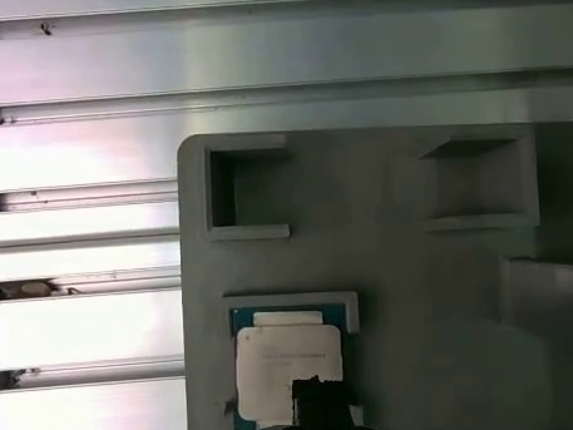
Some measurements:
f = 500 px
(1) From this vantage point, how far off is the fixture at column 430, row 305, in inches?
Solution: 8.6 in
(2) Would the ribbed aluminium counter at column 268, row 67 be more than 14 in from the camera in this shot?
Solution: nope
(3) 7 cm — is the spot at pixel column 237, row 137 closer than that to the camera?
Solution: nope
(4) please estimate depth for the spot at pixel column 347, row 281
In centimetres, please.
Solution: 21.9 cm
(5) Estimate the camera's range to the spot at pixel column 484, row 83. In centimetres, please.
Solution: 23.0 cm
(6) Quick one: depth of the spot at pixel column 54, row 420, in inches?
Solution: 8.7 in
